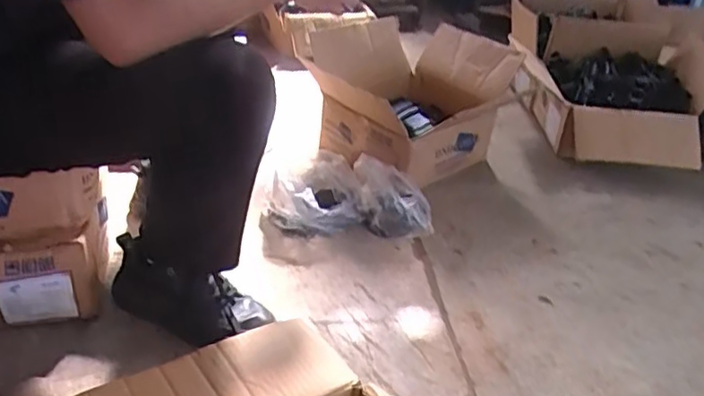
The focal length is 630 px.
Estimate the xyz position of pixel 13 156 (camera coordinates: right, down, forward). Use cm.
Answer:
(-44.4, -5.5, 83.3)

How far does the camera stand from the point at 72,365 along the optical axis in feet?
2.897

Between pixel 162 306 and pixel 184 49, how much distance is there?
1.403ft

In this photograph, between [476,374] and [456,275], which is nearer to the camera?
[476,374]

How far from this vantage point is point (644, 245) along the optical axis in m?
1.284

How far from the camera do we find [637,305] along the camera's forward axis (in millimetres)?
1117

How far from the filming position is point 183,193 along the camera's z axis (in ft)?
2.706

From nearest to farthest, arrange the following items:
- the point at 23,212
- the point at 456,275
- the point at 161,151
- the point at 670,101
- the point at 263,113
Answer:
the point at 263,113, the point at 161,151, the point at 23,212, the point at 456,275, the point at 670,101

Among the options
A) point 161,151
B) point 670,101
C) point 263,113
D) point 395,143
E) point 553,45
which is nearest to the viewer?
point 263,113

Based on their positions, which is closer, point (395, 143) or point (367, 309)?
point (367, 309)

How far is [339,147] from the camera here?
1452mm

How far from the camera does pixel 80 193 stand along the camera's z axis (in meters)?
0.890

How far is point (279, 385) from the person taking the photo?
2.365ft

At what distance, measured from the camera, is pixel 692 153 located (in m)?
1.489

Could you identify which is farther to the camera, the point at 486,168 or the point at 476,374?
the point at 486,168

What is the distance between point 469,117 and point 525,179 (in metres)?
0.223

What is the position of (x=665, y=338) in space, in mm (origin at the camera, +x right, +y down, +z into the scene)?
(518, 231, 1046)

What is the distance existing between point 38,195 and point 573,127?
1.196 m

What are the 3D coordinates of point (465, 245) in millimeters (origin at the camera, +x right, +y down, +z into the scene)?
(216, 91, 1208)

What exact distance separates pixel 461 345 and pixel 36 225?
0.655 metres

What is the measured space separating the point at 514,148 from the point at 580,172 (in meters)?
0.182

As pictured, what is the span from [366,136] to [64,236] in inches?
27.22

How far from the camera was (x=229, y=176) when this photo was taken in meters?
0.782
